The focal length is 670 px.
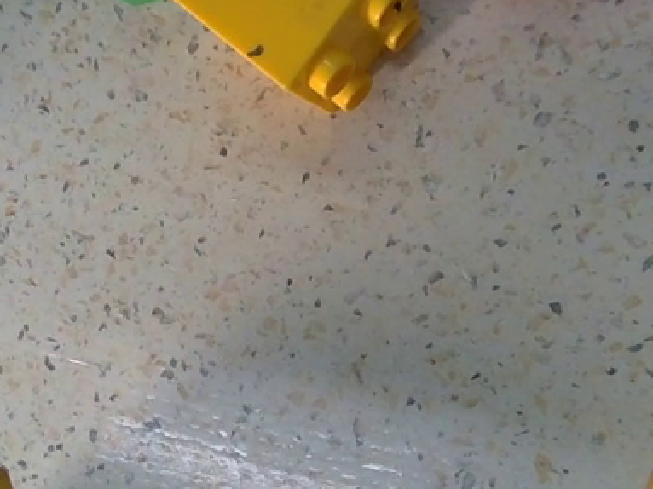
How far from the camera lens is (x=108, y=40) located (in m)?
0.171

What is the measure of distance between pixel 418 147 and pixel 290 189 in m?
0.031

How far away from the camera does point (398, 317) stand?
15.1cm

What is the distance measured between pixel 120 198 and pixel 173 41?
0.137 feet

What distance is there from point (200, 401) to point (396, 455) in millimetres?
50

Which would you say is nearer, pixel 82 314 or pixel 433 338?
pixel 433 338

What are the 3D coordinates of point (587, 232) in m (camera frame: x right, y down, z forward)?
(0.054, -0.002, 0.139)

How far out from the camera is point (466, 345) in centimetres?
14.7

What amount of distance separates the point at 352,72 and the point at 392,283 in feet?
0.156

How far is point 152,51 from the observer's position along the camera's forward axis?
0.548ft

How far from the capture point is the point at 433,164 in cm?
14.8

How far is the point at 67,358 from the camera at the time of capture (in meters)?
0.176

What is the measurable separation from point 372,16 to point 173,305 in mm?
86

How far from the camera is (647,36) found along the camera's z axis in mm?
135

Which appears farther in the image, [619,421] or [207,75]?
[207,75]

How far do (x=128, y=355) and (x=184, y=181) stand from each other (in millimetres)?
47

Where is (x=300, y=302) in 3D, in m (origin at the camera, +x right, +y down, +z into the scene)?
(-0.006, 0.014, 0.157)

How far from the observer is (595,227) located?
5.47 inches

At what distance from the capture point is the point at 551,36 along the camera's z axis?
14.1 cm

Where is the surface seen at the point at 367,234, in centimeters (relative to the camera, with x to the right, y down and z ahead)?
(0.9, -0.2, 15.3)
